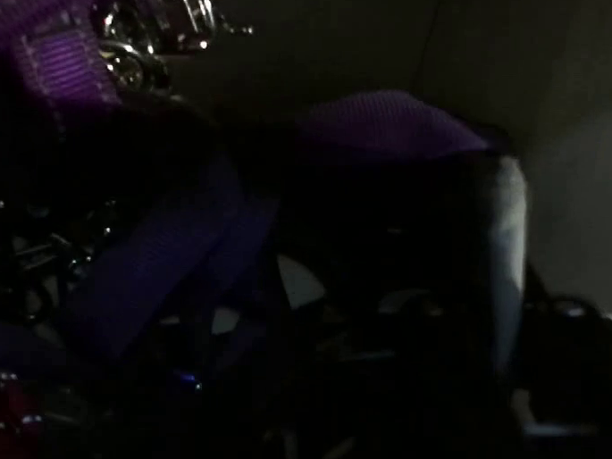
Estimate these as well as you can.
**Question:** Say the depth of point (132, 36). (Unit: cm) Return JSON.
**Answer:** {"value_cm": 19.9}

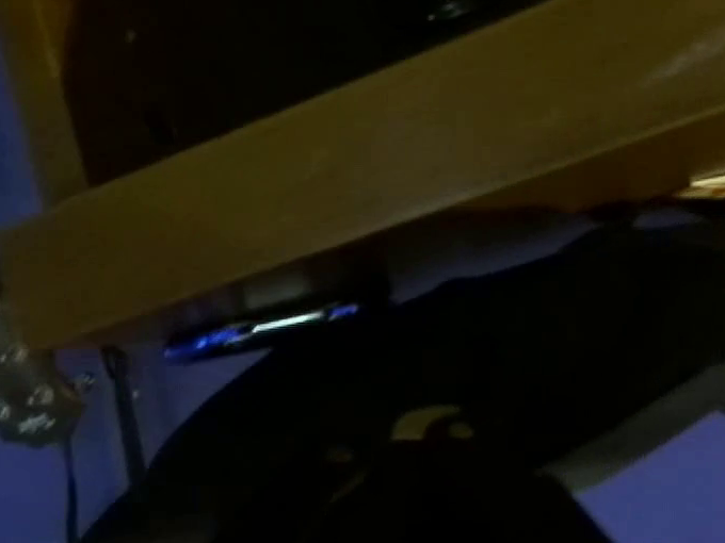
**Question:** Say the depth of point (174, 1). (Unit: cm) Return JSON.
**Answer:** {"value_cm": 29.7}

